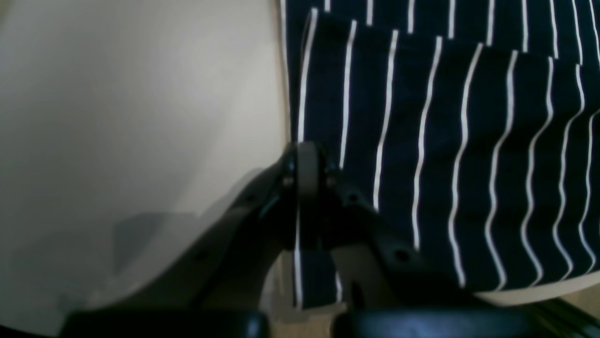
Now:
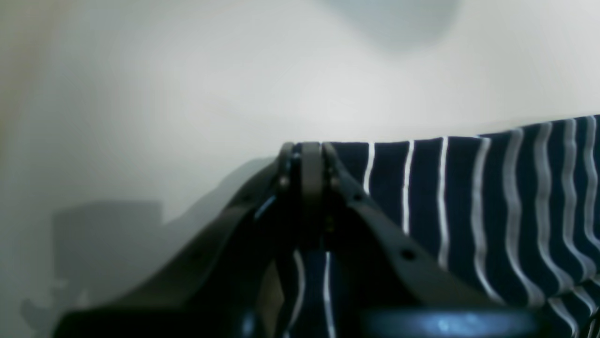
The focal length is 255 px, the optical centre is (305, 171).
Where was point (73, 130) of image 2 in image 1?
out of view
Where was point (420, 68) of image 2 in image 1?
out of view
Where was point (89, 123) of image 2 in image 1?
out of view
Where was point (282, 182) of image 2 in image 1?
on the gripper
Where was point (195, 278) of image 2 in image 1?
on the gripper
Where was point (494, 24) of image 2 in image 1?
out of view
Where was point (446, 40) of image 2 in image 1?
out of view
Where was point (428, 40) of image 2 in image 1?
out of view
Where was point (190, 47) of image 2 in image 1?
out of view
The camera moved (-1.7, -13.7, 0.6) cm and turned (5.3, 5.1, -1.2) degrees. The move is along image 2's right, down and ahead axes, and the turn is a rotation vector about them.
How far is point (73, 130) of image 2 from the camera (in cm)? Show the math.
Same point in image 1: out of view, so can't triangulate
Estimated depth ≈ 11.5 cm
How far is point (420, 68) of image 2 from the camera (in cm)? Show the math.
Same point in image 1: out of view, so can't triangulate
Estimated depth ≈ 14.1 cm
